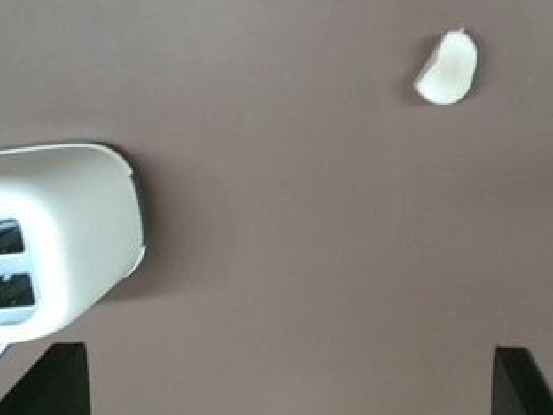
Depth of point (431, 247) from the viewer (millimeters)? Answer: Around 640 millimeters
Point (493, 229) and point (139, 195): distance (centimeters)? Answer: Around 33.5 centimeters
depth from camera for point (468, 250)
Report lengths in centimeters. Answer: Around 63.5 centimeters
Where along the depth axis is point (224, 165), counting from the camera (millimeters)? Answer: Around 652 millimeters
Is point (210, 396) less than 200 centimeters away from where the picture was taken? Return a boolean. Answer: True
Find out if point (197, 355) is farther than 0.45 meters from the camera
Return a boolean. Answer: True
